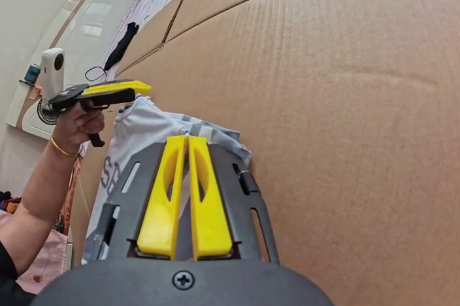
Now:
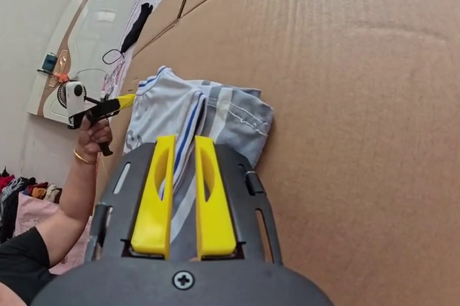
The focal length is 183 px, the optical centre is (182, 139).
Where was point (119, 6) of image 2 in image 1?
[106, 22]
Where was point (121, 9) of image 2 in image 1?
[107, 25]
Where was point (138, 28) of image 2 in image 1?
[122, 47]
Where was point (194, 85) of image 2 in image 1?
[174, 119]
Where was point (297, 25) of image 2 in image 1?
[282, 65]
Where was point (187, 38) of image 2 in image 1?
[170, 65]
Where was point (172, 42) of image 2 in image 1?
[155, 68]
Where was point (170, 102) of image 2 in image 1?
[149, 134]
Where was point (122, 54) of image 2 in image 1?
[105, 72]
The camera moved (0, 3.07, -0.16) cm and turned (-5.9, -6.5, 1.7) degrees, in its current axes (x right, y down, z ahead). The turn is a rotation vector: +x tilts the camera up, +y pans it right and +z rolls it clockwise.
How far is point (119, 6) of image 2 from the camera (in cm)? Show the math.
Same point in image 1: (106, 22)
Lens distortion: too large to triangulate
Estimated depth ≈ 200.3 cm
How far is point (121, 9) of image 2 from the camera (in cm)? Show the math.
Same point in image 1: (107, 25)
Lens distortion: too large to triangulate
Estimated depth ≈ 201.3 cm
